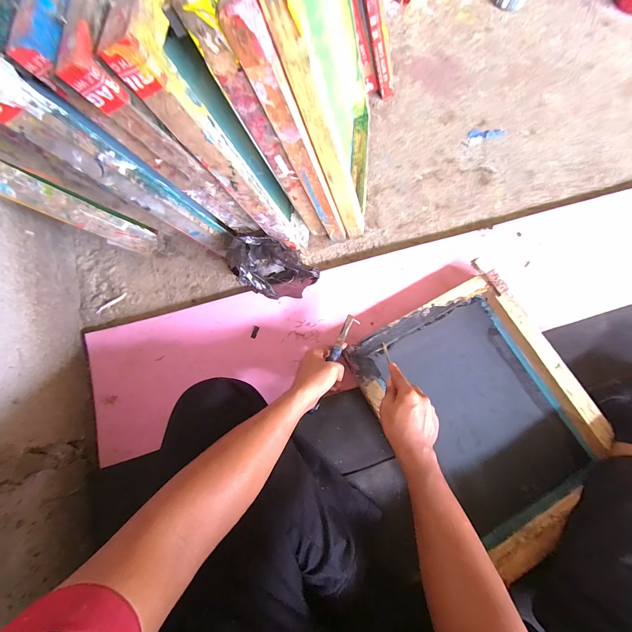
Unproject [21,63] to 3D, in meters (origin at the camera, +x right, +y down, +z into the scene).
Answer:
(-0.296, -0.254, 0.291)

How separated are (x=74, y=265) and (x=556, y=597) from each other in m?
1.066

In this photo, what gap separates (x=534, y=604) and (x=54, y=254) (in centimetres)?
106.3

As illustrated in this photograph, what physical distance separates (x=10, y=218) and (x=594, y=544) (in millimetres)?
1108

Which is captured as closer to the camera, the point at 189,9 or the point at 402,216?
the point at 189,9

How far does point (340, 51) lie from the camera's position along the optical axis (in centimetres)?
57.6

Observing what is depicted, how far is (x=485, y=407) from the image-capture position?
568mm

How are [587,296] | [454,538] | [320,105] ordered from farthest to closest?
[587,296] → [320,105] → [454,538]

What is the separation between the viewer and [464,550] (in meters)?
0.342

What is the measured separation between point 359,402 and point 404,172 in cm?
59.9

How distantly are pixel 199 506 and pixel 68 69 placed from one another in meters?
0.465

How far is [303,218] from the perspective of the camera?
63.8cm

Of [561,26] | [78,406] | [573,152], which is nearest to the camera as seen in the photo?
[78,406]

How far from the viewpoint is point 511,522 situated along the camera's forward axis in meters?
0.514

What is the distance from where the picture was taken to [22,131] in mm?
325

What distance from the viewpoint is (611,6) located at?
0.903 metres

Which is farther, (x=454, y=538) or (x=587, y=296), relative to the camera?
(x=587, y=296)

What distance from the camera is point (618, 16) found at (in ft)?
2.950

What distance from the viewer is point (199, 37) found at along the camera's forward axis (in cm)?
31.8

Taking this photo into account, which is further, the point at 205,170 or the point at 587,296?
the point at 587,296

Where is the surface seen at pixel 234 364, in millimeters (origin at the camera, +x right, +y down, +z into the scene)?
(-173, 103, 616)

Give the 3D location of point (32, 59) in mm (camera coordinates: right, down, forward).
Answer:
(-282, -254, 288)

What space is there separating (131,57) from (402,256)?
568 millimetres
